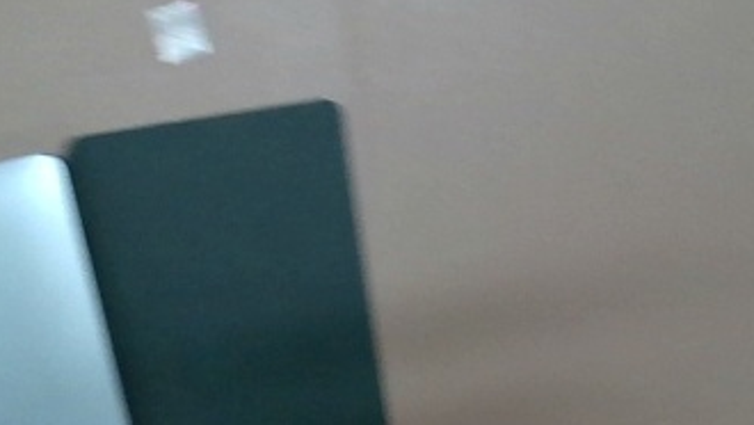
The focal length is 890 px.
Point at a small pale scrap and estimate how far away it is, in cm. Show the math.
Position in the image: (181, 37)
Edge pixels: (170, 2), (188, 59)
Span in the image = sqrt((188 - 170)^2 + (59 - 2)^2) = 60 px
Actual span: about 3.2 cm
Distance from the camera = focal length * actual span / span in the image = 890 * 3.2 / 60 = 47.5 cm
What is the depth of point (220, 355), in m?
0.53
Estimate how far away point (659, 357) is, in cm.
53.5
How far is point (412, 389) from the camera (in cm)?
53.9
